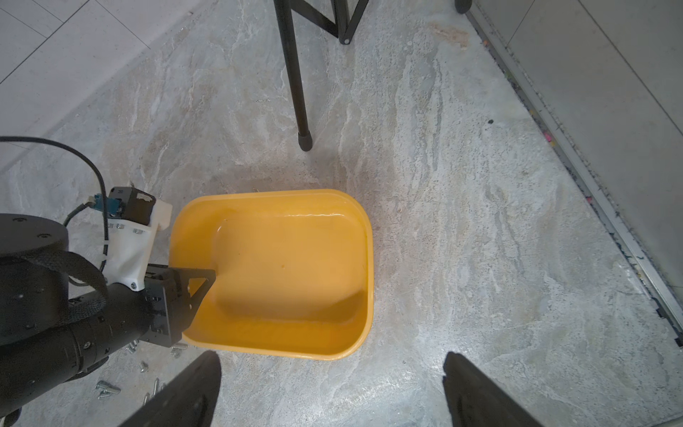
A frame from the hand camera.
Operator: Between the surface at (253, 170) and the surface at (352, 216), which is at greater depth?
Robot: The surface at (253, 170).
Operator: Hey, which is nearer the camera, the surface at (287, 165) or the surface at (477, 191)?
Robot: The surface at (477, 191).
Operator: For this image, is the surface at (450, 48) less than 50 cm away from the camera?
Robot: Yes.
Operator: If I drew a straight line from the surface at (477, 191) to the surface at (559, 22), how long would it be?
Robot: Roughly 18.5 cm.
Operator: Camera-to-surface at (559, 22) range?
Robot: Roughly 26.0 cm.
Operator: What's the z-distance of the surface at (585, 213) from the camera?
Robot: Roughly 26.1 cm.
